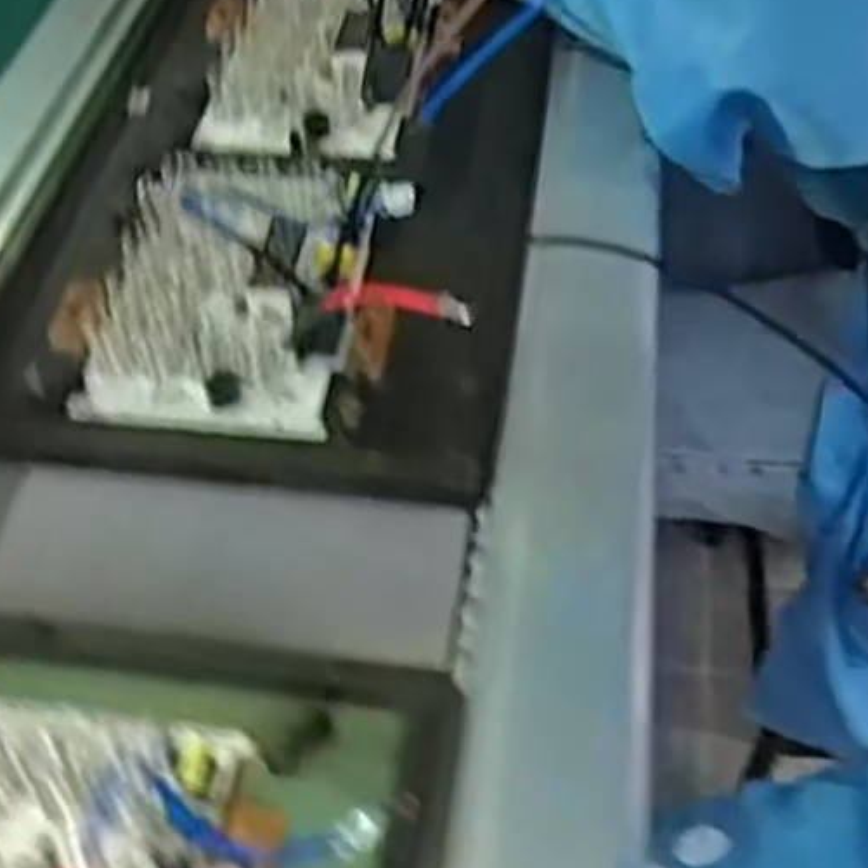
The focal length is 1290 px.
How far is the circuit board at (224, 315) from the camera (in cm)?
49.9
